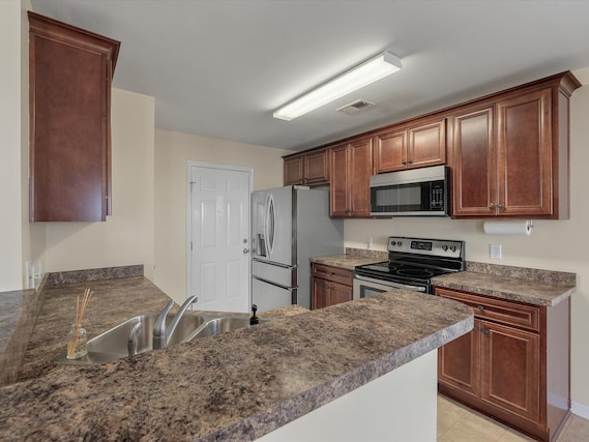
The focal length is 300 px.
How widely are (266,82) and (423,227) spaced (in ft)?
6.72

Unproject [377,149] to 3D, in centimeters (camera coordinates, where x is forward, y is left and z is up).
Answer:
(312, -85, 74)

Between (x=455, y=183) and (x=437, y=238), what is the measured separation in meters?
0.65

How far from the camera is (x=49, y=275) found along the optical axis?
6.62ft

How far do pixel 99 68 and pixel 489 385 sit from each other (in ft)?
10.3

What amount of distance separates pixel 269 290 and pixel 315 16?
115 inches

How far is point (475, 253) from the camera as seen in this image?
2.68 meters

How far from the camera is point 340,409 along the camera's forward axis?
68cm

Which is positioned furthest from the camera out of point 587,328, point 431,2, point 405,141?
point 405,141

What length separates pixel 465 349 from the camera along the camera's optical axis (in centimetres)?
223

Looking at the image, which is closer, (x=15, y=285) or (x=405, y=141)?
(x=15, y=285)

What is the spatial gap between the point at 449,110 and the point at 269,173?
2.42 meters

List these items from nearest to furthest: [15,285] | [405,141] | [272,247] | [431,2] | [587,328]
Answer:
[15,285]
[431,2]
[587,328]
[405,141]
[272,247]

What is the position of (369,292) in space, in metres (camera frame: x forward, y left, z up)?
(2.78, -0.68, -0.66)

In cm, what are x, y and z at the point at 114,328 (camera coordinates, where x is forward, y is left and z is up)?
(136, 85, -51)

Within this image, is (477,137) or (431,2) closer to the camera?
(431,2)

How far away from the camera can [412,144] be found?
282 centimetres

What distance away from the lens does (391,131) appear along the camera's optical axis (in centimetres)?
298

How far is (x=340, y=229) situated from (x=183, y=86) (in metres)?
2.42

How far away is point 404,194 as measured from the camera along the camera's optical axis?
283 centimetres

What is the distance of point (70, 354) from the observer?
41.3 inches

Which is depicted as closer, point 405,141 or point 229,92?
point 229,92

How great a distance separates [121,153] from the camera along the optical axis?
2297 millimetres
